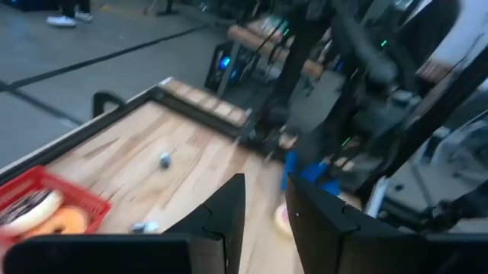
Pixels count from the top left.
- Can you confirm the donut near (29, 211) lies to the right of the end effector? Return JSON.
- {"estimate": false}
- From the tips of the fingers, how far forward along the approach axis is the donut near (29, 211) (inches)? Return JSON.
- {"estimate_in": 7.9}
